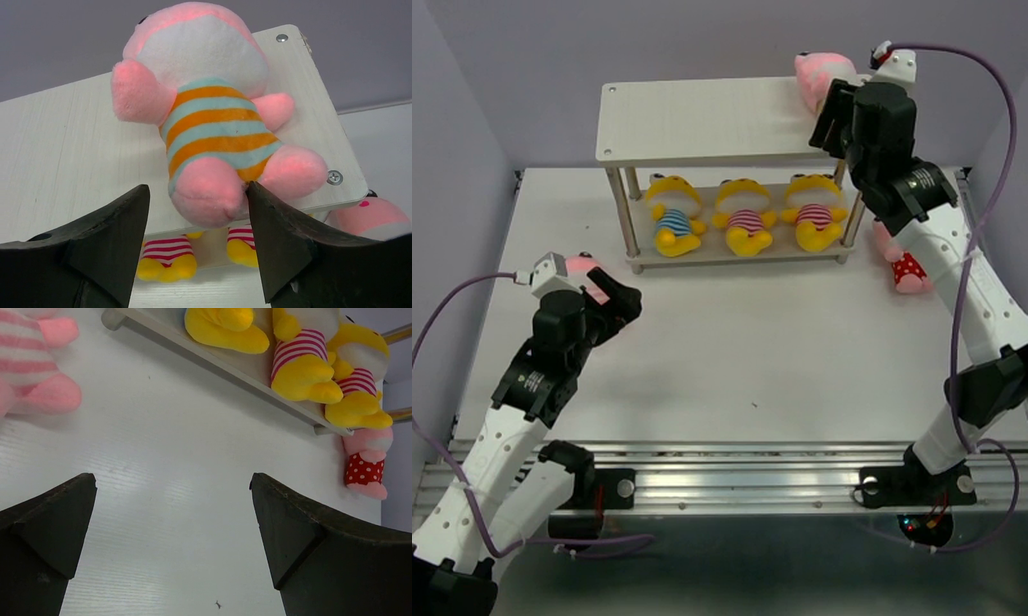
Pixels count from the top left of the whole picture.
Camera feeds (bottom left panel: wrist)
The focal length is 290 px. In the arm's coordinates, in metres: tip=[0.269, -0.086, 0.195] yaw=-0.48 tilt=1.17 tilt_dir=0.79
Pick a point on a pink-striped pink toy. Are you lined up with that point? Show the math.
Pink-striped pink toy: pixel (4, 341)
Going straight down, the gripper lands at: (75, 490)
Gap right in the image ≈ -0.080 m
Gap up in the image ≈ 0.108 m
Image right, in the arm's axes = (cos(yaw), sin(yaw)) = (cos(-0.48), sin(-0.48)) = (0.887, -0.462)
Image up, in the arm's axes = (-sin(yaw), cos(yaw)) = (0.462, 0.887)
Move = gap right * image right + gap up * image up = -0.080 * (0.887, -0.462) + 0.108 * (0.462, 0.887) = (-0.021, 0.133) m
New position = tip + move = (0.269, -0.086) + (-0.021, 0.133) = (0.248, 0.047) m
Length of the move = sqrt((-0.021)^2 + 0.133^2) = 0.135 m
Lined up (within 0.02 m)? 0.135 >= 0.02, so no
